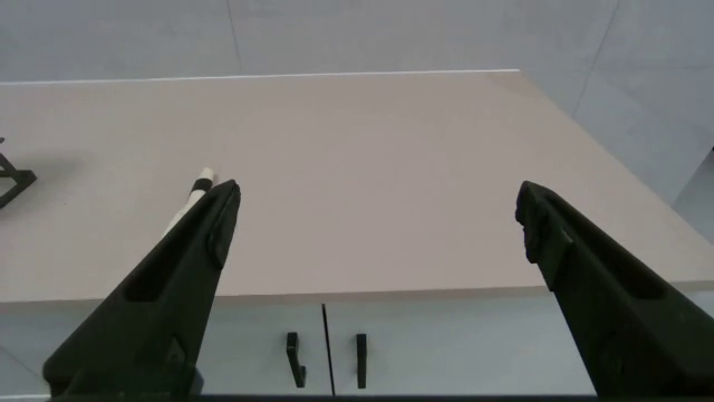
**The surface at [192, 130]: more than 250mm from the lens or not?**
yes

**how far is it the surface at [71, 123] to the surface at [276, 341]**
approx. 514mm

**Can you measure the surface at [343, 97] to the surface at [541, 372]?**
approx. 529mm

**Depth estimate for the surface at [311, 144], please.**
approx. 557mm

